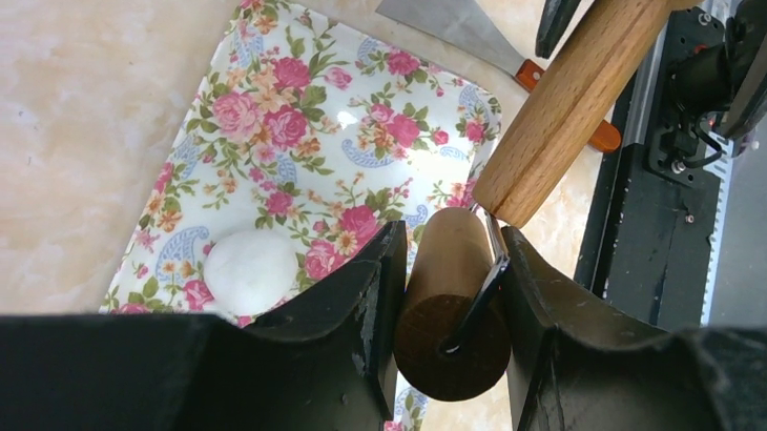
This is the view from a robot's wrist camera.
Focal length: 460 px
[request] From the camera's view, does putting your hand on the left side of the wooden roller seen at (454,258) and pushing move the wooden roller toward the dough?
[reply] no
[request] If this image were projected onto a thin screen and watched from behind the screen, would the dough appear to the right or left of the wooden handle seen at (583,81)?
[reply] right
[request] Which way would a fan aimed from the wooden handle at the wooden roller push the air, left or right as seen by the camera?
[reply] left
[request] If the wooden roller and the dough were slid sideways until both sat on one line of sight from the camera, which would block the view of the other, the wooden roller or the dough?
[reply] the wooden roller
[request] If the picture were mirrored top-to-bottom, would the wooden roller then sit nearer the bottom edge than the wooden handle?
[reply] no
